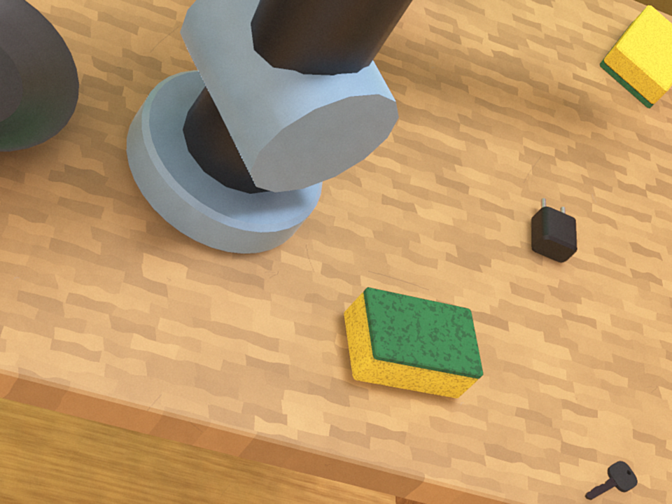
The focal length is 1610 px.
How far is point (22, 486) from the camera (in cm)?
202.8
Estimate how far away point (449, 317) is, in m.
1.154
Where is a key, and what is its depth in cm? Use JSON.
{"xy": [615, 480], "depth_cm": 119.0}
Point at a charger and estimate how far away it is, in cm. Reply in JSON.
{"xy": [554, 233], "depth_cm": 128.4}
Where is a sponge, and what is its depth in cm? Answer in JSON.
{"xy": [412, 343], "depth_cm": 112.1}
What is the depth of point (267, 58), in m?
1.036
